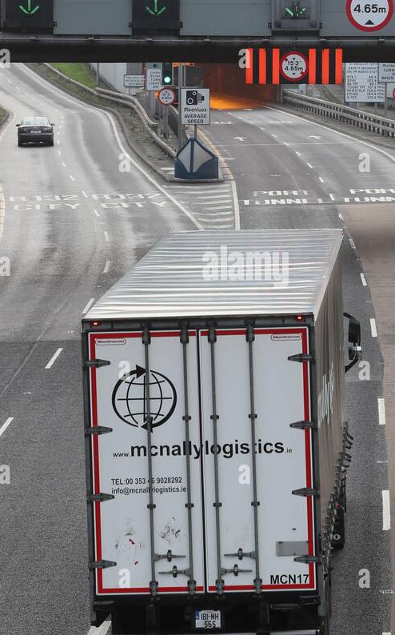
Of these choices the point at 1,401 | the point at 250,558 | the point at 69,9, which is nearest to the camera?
the point at 250,558

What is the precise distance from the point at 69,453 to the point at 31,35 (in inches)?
562

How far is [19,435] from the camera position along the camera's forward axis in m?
24.0

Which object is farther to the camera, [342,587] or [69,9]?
[69,9]

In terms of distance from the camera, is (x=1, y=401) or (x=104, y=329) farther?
(x=1, y=401)

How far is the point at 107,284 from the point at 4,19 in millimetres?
7362

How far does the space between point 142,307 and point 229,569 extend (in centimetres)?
253

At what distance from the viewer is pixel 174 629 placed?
13.1 meters

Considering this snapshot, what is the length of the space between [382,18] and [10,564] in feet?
66.7

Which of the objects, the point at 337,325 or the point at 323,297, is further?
the point at 337,325

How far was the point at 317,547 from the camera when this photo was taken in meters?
12.8

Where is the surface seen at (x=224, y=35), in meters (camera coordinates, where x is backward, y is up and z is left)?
(-34.25, 6.68, -0.63)

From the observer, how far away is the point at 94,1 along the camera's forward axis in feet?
110

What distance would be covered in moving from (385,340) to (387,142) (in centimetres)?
4496

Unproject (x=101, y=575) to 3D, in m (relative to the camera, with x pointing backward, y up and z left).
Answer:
(-12.99, -2.30, 0.86)

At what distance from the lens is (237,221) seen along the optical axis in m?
46.0

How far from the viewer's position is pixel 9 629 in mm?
15574

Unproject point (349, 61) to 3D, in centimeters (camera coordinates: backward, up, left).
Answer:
(-3979, 708, -420)

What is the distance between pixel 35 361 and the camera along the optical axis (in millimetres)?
29619

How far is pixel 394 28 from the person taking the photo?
3421 cm

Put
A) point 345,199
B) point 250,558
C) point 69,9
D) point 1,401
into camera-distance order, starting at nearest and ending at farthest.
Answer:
point 250,558, point 1,401, point 69,9, point 345,199

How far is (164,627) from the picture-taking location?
13.1m

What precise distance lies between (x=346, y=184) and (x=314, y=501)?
4434cm
